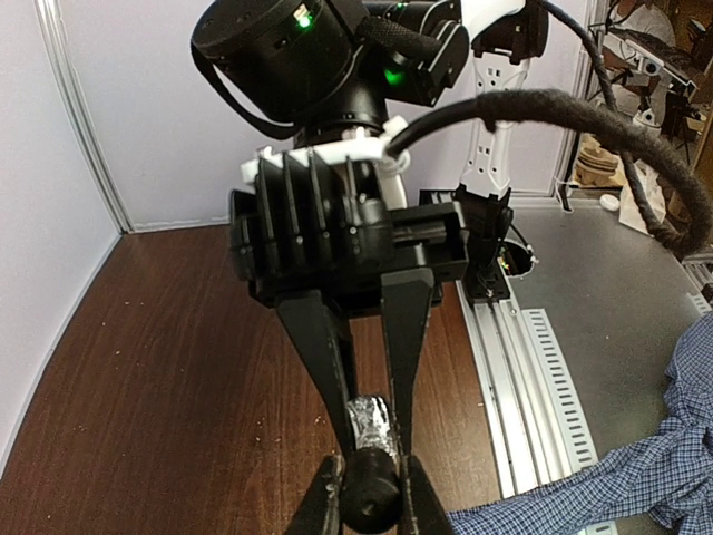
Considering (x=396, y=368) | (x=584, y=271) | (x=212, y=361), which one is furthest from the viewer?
(x=584, y=271)

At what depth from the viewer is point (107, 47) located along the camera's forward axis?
50.9 cm

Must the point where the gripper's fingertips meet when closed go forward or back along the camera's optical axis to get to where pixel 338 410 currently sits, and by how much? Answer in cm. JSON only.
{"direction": "forward", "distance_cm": 4.8}

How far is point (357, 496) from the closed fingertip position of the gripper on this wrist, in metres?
0.02

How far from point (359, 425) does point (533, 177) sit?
756 mm

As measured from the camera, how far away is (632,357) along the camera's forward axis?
45.0 centimetres

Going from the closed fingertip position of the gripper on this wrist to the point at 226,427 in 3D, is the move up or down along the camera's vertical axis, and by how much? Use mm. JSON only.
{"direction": "down", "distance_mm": 131}

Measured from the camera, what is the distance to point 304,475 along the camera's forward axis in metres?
0.38

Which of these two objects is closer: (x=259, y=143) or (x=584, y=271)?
(x=584, y=271)

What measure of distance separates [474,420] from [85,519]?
1.669 ft

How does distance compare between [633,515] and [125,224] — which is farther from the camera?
[125,224]

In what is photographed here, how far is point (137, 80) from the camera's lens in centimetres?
56.7

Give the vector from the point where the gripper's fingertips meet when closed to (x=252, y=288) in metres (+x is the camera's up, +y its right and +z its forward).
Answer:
(0.049, -0.051, 0.066)

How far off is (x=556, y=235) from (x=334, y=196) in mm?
697

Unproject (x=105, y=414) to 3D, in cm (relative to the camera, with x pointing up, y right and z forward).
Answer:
(-19.2, -37.2, 42.3)

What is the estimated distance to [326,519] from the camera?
63 millimetres

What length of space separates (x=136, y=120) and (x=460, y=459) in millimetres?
817

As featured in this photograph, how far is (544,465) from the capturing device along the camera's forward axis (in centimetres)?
36.2

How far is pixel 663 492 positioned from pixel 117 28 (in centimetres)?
107.1

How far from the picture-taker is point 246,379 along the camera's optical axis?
0.47 metres

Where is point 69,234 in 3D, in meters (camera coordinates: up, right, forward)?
(0.091, -0.607, 0.600)

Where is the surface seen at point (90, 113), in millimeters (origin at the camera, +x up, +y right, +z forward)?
(354, -586, 597)

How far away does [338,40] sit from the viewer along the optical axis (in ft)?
0.47

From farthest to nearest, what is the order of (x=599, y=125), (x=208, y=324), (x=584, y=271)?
(x=584, y=271) > (x=208, y=324) > (x=599, y=125)

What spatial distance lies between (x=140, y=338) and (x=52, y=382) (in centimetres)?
18.8

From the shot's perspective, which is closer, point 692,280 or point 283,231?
point 283,231

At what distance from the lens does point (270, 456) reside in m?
0.39
